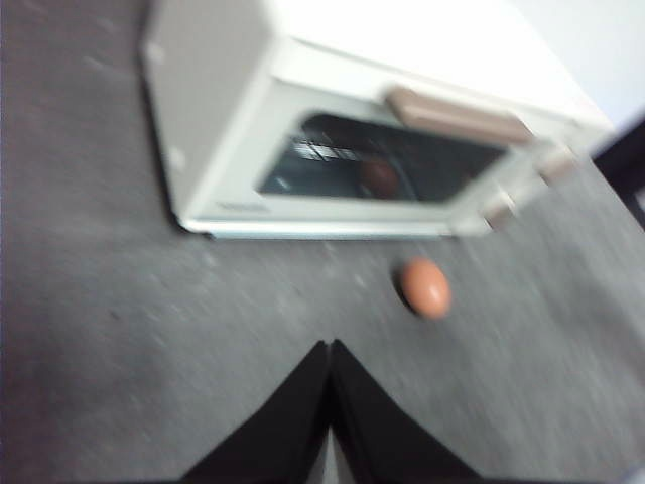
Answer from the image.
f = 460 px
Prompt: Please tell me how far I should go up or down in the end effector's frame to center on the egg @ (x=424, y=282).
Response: 0.123m down

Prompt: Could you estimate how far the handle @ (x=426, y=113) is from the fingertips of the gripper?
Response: 0.199m

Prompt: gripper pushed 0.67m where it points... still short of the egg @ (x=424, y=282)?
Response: No

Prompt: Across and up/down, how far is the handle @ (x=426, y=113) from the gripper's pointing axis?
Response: 0.058m to the right, then 0.047m up

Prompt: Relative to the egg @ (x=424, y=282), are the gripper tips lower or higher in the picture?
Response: Lower

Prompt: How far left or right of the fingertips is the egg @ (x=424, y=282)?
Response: 0.092m to the right

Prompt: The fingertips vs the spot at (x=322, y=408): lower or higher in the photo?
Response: Higher

